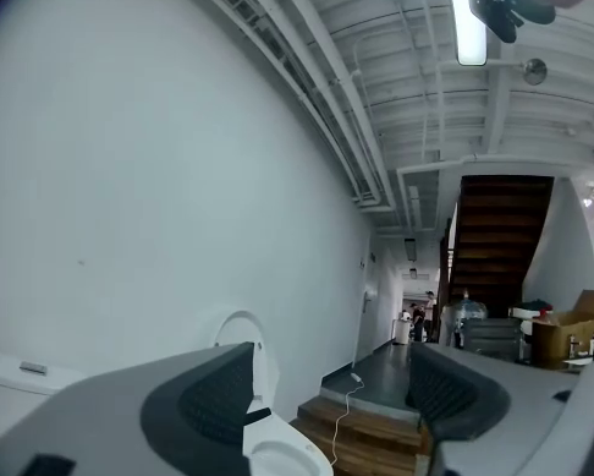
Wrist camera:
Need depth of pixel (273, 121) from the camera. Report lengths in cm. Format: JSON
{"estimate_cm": 121.2}

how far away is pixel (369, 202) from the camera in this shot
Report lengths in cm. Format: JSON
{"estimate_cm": 225.9}

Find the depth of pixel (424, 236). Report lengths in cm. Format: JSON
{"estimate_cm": 289.8}

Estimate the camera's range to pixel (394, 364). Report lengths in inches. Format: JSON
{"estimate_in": 87.6}

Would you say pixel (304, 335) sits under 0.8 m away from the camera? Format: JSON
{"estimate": false}

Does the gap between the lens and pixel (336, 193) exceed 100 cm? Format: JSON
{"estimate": true}

